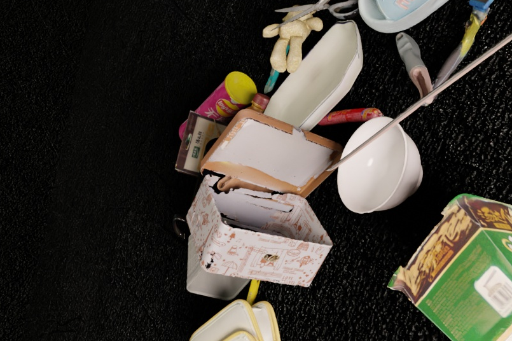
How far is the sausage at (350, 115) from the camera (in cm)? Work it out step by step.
Edge pixels: (321, 119), (382, 113)
Real span across the line of sight ≈ 8.8 cm
Span in the image = √((382 − 321)² + (119 − 113)²) = 61 px
Focal length ≈ 580 px
Depth = focal length × real span ÷ span in the image = 580 × 8.8 ÷ 61 = 83.7 cm
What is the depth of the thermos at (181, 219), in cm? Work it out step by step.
Edge pixels: (210, 139), (180, 239)
Real span across the line of sight ≈ 18.4 cm
Span in the image = √((210 − 180)² + (239 − 139)²) = 104 px
Depth = focal length × real span ÷ span in the image = 580 × 18.4 ÷ 104 = 102.6 cm
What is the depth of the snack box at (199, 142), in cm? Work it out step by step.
Edge pixels: (208, 117), (184, 173)
Real span across the line of sight ≈ 11.5 cm
Span in the image = √((208 − 184)² + (173 − 117)²) = 61 px
Depth = focal length × real span ÷ span in the image = 580 × 11.5 ÷ 61 = 109.3 cm
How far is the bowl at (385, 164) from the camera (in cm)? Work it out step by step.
Edge pixels: (380, 116), (380, 211)
Real span across the line of sight ≈ 11.3 cm
Span in the image = 211 − 116 = 95 px
Depth = focal length × real span ÷ span in the image = 580 × 11.3 ÷ 95 = 69.0 cm
